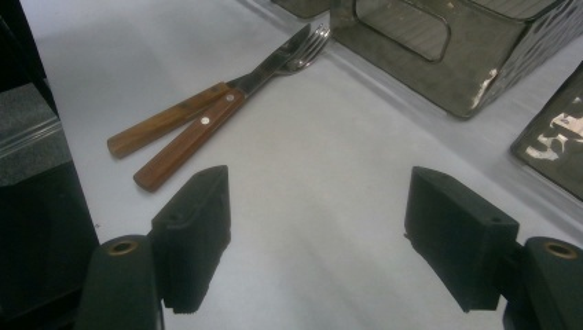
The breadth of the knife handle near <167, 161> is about 0.015 metres.
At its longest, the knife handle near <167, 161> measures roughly 0.098 metres.
